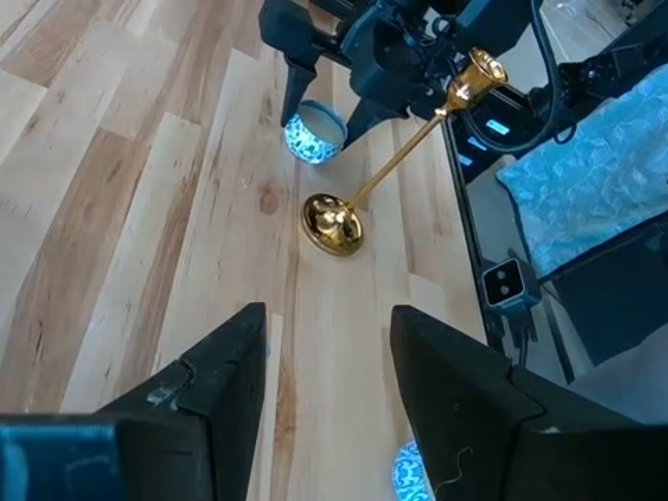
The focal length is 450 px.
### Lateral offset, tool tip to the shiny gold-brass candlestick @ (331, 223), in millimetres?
The lateral shift required before the jaws line up with the shiny gold-brass candlestick @ (331, 223) is 28 millimetres to the right.

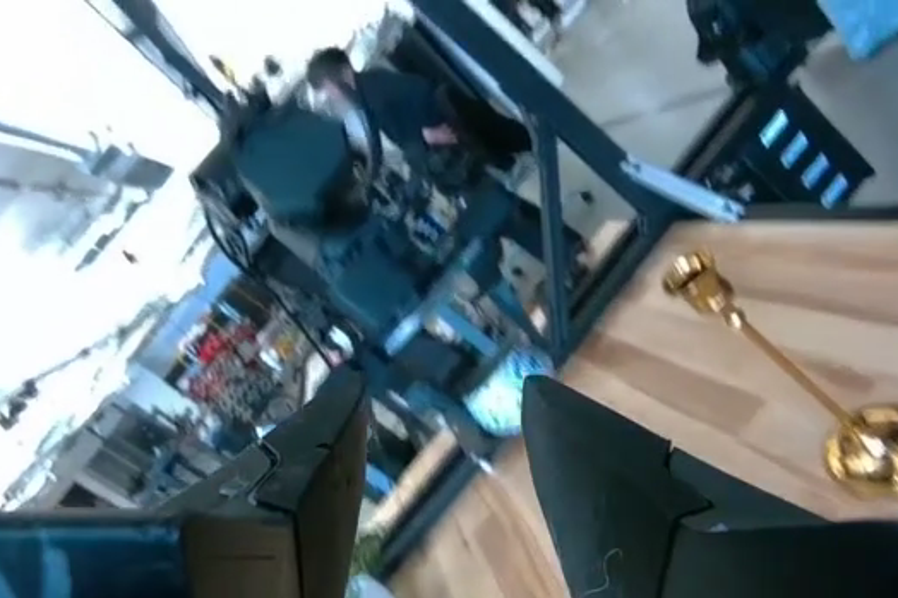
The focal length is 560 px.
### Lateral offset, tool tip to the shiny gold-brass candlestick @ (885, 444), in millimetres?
The lateral shift required before the jaws line up with the shiny gold-brass candlestick @ (885, 444) is 294 millimetres to the right.

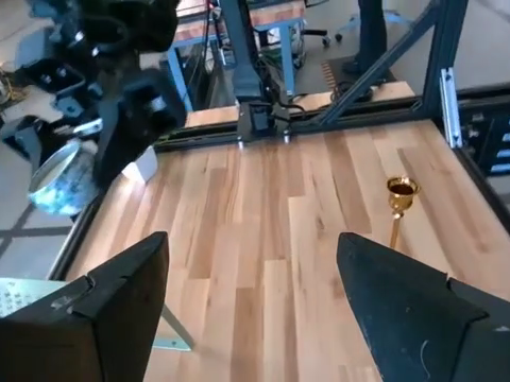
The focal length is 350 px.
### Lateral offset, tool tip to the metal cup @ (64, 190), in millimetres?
The lateral shift required before the jaws line up with the metal cup @ (64, 190) is 131 millimetres to the left.

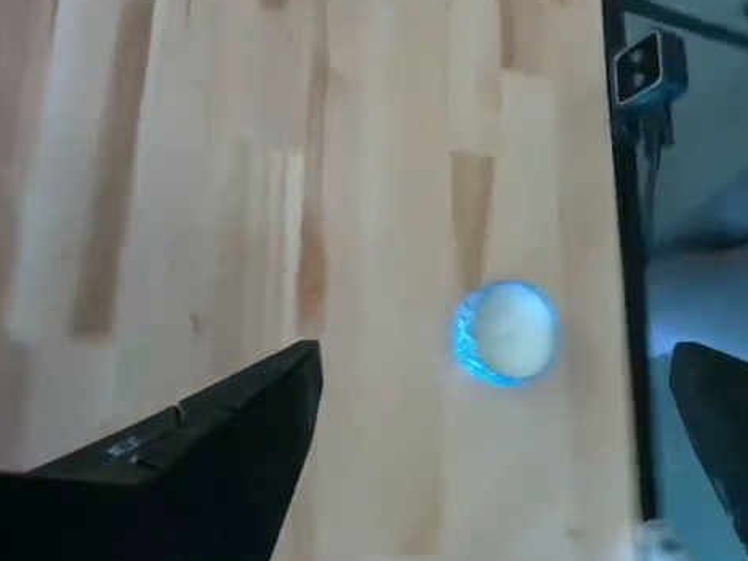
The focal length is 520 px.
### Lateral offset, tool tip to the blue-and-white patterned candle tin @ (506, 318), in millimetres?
The lateral shift required before the jaws line up with the blue-and-white patterned candle tin @ (506, 318) is 24 millimetres to the right.

